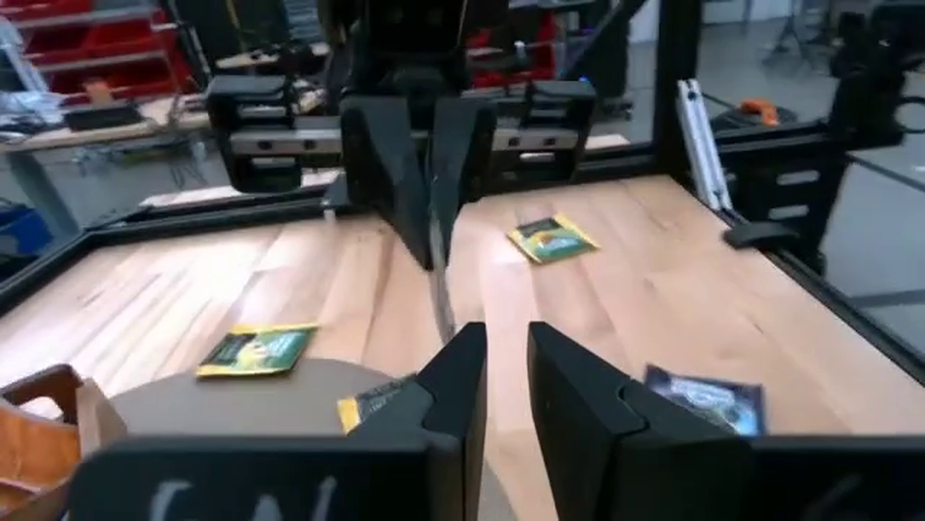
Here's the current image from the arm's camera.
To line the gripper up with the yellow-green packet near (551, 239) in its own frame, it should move 7.1 centimeters right and 7.7 centimeters down.
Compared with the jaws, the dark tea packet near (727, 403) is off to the right.
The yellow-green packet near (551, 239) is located 35.5 centimeters from the end effector's fingertips.
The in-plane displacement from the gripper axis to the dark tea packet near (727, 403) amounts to 13.6 centimeters right and 10.6 centimeters down.
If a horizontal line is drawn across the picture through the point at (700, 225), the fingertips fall below it.
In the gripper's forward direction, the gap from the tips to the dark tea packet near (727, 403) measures 12.2 centimeters.
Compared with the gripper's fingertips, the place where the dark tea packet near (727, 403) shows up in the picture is lower.
